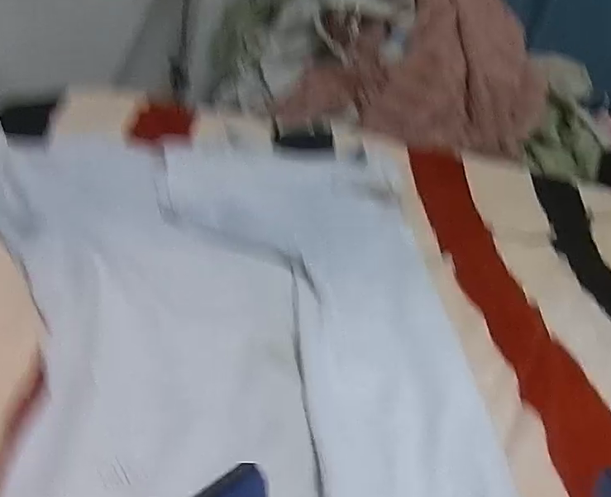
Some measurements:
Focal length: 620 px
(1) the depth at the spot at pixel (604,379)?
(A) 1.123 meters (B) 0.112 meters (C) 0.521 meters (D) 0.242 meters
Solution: C
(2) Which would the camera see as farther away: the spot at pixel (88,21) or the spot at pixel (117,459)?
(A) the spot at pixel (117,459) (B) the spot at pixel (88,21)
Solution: B
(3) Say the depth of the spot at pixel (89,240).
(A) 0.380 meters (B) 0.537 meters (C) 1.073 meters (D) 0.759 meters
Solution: B
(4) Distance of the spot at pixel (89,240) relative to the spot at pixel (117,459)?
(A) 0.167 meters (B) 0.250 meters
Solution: B
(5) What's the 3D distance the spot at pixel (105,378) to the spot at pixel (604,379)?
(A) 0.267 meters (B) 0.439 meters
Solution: B
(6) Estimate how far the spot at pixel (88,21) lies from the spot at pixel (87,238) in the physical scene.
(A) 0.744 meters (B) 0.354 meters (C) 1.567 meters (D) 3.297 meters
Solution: C
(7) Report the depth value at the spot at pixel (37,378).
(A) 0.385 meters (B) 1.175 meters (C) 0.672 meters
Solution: A
